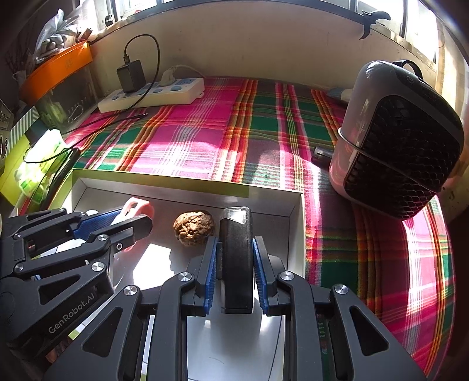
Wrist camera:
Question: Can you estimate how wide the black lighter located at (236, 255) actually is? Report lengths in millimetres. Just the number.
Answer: 18

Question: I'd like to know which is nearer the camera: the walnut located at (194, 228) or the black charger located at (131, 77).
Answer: walnut

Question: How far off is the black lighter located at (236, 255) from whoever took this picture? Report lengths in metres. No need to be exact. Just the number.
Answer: 0.10

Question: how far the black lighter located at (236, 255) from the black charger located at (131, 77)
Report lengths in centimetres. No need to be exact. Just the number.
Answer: 37

